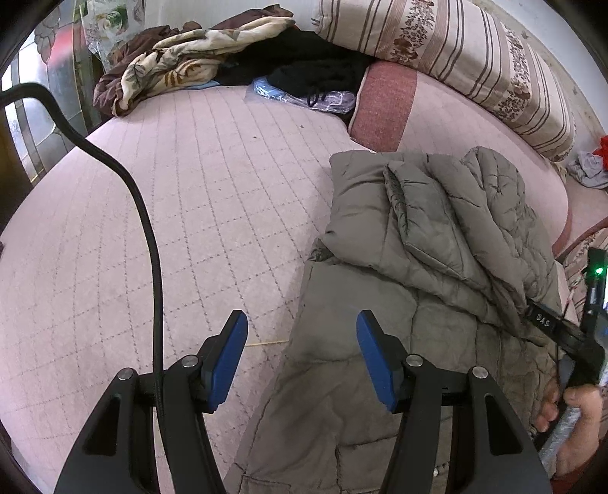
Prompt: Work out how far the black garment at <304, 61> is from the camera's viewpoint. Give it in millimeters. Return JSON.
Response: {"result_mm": 426}

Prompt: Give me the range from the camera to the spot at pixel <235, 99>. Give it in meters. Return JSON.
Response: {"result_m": 0.403}

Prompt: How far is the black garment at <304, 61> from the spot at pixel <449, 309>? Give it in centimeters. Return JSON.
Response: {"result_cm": 58.9}

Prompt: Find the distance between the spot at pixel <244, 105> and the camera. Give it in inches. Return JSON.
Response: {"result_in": 15.4}

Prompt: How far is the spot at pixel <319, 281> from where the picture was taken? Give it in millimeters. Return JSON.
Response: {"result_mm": 183}

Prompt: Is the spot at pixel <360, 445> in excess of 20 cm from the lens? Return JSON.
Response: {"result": false}

